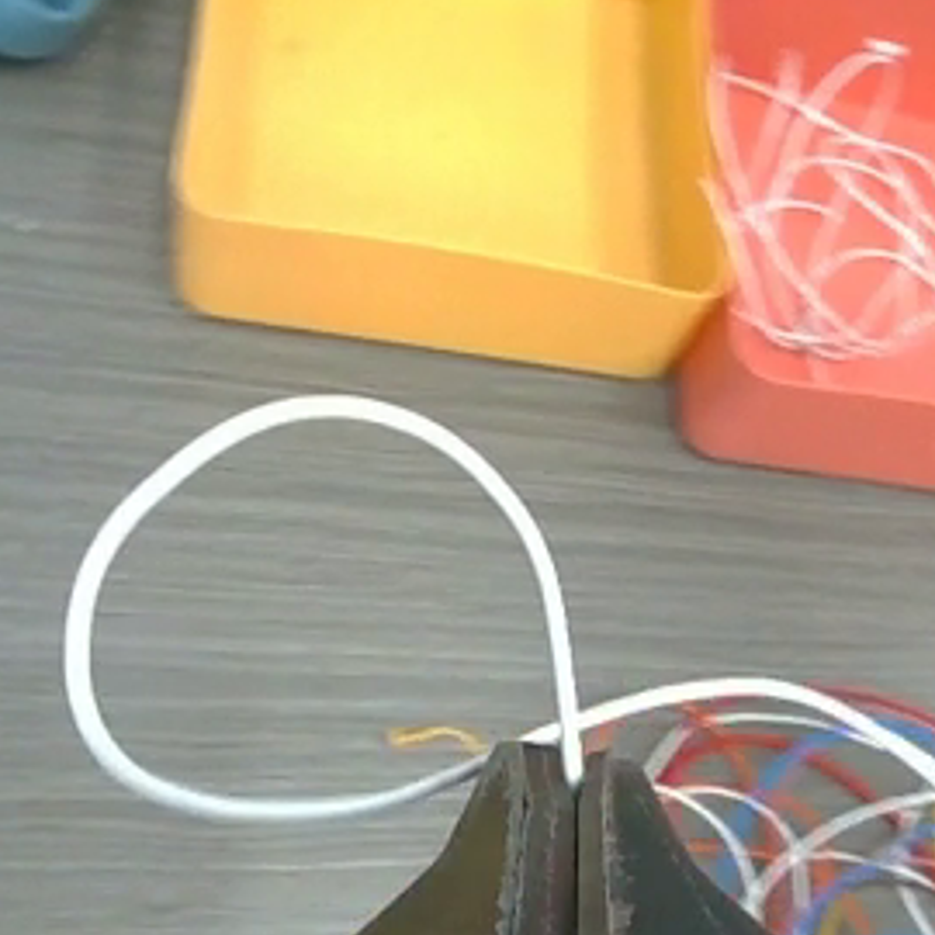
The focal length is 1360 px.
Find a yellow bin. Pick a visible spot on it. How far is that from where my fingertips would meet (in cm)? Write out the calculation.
Where the fingertips would meet: at (571, 790), depth ≈ 14.9 cm
Yellow bin: at (441, 147), depth ≈ 51.7 cm
Forward = object depth - fingertip depth = 51.7 - 14.9 = 36.8 cm
Right of the fingertips ≈ -5.8 cm
Down from the fingertips ≈ -20.0 cm
Distance = sqrt(forward^2 + right^2 + down^2) = sqrt(36.8^2 + (-5.8)^2 + (-20.0)^2) = 42.3 cm
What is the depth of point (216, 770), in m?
0.405
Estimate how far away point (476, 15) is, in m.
0.546
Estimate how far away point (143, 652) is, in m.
0.411
